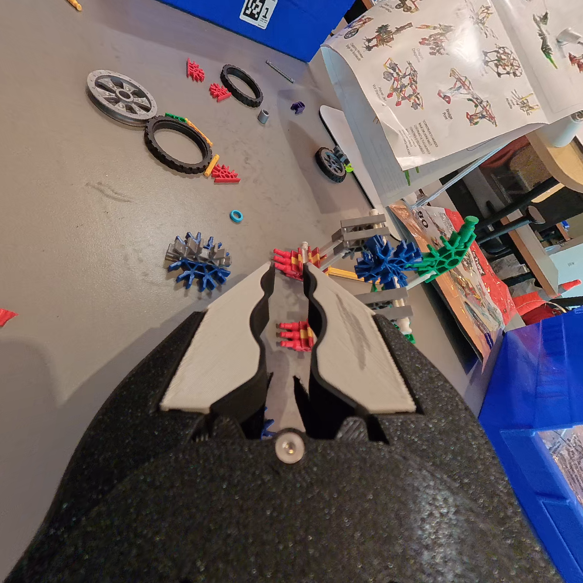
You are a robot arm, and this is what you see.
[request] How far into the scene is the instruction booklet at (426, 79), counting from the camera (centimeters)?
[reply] 20.3
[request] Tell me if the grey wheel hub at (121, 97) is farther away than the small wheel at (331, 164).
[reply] no
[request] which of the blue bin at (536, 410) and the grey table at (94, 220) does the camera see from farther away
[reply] blue bin
